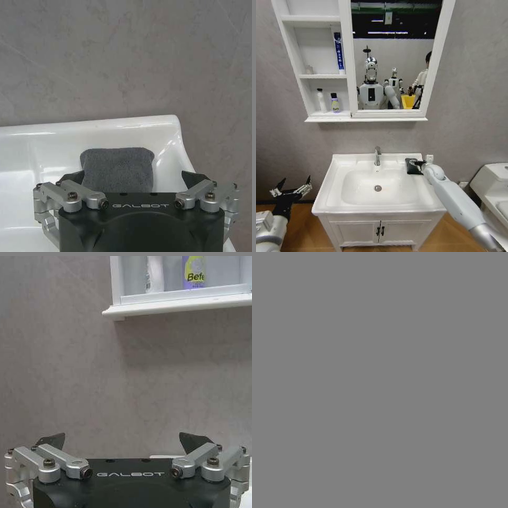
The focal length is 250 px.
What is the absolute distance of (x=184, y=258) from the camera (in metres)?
0.535

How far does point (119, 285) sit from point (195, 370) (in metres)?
0.281

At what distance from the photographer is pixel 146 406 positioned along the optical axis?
2.192ft

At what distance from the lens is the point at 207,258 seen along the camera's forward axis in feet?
1.914

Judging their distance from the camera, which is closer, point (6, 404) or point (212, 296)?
point (212, 296)

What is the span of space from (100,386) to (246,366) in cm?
37.5

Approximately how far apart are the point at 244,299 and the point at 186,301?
0.349ft

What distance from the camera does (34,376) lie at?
69.7 cm

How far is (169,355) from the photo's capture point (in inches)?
25.07

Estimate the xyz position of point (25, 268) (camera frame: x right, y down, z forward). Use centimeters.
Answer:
(-27.5, -31.1, 64.8)

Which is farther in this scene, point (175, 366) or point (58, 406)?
point (58, 406)

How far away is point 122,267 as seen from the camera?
0.573m

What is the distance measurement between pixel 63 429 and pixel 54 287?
1.312 feet

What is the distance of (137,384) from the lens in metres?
0.661

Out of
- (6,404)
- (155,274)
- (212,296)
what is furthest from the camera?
(6,404)

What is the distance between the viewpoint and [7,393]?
716 millimetres

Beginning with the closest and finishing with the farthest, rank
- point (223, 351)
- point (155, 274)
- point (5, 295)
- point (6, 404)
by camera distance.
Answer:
point (155, 274) < point (223, 351) < point (5, 295) < point (6, 404)

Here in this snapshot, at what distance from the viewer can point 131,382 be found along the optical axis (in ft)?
2.172

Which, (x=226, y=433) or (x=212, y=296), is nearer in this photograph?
(x=212, y=296)

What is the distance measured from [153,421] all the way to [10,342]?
464mm

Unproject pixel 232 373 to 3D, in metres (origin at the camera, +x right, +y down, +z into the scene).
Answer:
(0.262, -0.020, 0.625)

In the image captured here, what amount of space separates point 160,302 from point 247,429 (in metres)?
0.395

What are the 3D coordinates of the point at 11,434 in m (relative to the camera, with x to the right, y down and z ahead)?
(-0.355, 0.162, 0.738)
